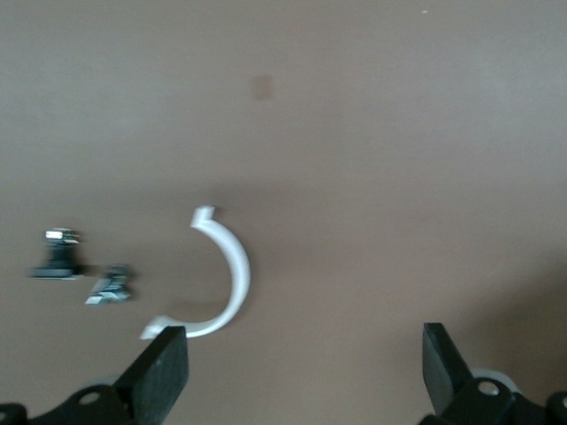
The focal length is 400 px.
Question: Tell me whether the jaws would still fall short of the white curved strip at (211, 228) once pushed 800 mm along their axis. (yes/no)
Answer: No

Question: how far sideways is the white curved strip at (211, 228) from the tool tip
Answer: 14.4 cm to the left.

